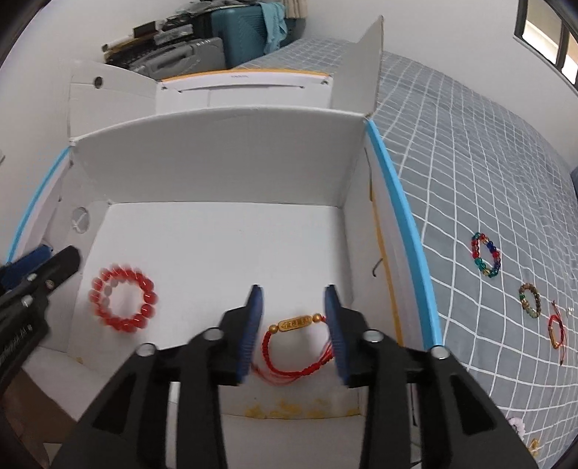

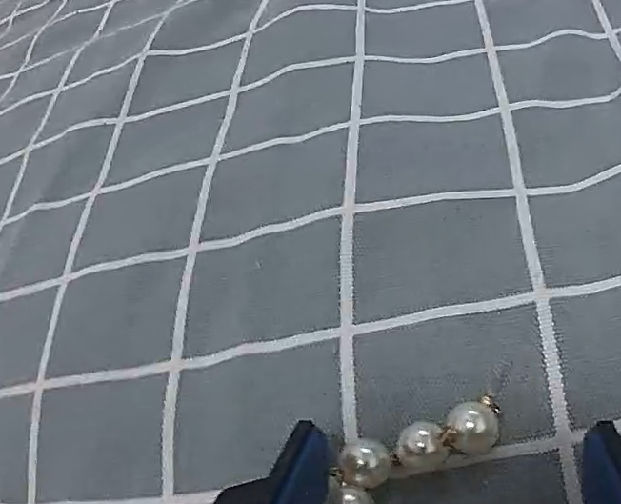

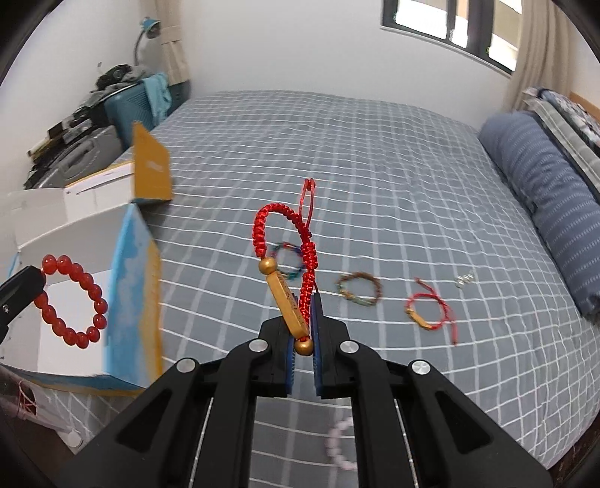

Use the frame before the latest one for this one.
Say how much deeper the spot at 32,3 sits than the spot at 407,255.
It's 0.182 meters deeper.
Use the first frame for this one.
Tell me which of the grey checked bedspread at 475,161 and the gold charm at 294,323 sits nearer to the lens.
The gold charm is closer.
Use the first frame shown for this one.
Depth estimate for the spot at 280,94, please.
The camera is 0.348 meters from the spot at 280,94.
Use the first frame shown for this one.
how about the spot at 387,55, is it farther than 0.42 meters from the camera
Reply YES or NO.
YES
